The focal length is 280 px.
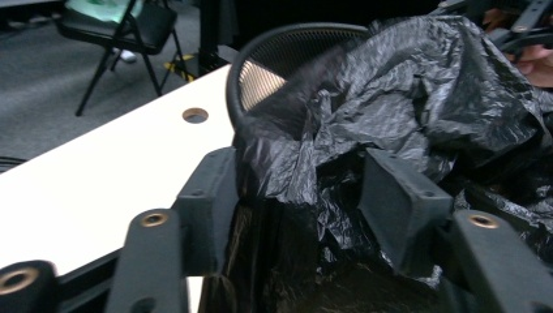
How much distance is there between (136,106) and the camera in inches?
58.20

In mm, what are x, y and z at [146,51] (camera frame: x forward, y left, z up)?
(1144, 527, 428)

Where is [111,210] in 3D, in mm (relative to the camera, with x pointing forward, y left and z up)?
(376, 220, -72)

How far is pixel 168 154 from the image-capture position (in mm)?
462

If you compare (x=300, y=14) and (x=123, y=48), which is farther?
(x=300, y=14)

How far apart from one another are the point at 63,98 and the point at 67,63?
34.8cm

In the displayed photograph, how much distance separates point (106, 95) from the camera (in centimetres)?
148.6

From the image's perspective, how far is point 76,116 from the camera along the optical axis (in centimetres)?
134.4

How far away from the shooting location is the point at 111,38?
3.578 feet

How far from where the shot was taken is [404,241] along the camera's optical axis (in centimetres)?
7.4

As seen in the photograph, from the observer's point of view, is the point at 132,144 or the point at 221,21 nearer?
the point at 132,144

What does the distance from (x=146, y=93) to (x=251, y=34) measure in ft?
2.262

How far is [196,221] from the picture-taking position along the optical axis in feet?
0.240

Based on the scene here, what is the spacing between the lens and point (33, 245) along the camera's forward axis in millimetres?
329

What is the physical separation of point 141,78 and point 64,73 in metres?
0.394

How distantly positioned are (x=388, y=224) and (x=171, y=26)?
4.858 feet

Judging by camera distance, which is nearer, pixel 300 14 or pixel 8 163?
pixel 8 163

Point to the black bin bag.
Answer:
(403,111)
